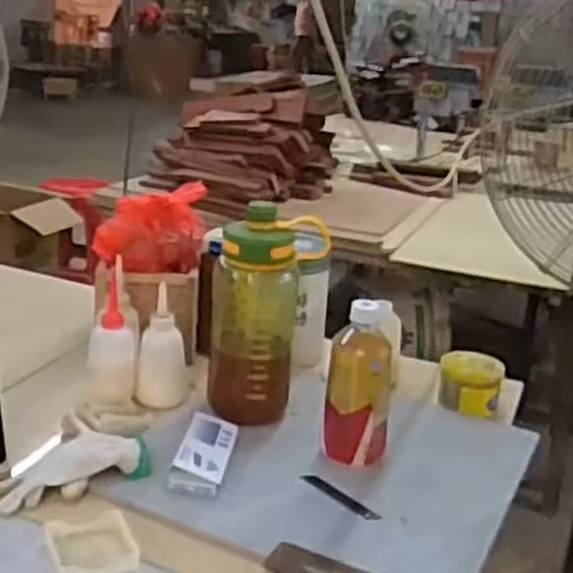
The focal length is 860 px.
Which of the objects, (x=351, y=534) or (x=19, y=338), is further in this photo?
(x=19, y=338)

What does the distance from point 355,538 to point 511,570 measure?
150.3cm

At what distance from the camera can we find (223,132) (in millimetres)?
2400

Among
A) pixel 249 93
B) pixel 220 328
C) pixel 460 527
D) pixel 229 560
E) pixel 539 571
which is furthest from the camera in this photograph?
pixel 249 93

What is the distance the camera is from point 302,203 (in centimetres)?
241.5

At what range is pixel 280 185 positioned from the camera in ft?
7.604

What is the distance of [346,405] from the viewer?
979mm

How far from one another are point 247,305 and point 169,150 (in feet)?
4.578

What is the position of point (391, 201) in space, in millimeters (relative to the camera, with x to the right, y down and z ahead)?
(306, -249, 2517)

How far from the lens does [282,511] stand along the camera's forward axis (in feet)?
2.942

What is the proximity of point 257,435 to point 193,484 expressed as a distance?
0.144 meters

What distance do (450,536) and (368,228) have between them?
4.558 feet

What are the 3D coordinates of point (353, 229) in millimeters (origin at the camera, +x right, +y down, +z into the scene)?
(171, -147, 2211)

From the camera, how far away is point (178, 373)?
110.3cm

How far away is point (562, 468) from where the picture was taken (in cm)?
243.5

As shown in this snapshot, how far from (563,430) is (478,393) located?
145.9 centimetres

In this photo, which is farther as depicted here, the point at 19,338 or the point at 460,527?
the point at 19,338

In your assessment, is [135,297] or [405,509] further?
[135,297]

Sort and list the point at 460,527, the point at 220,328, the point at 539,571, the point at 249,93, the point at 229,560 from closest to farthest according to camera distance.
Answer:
the point at 229,560 < the point at 460,527 < the point at 220,328 < the point at 539,571 < the point at 249,93

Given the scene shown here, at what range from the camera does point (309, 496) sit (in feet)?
3.044

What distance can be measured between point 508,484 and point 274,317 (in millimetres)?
327

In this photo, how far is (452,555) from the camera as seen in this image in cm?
84.5

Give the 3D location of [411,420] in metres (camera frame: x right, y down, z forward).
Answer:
(0.151, 0.162, 1.077)
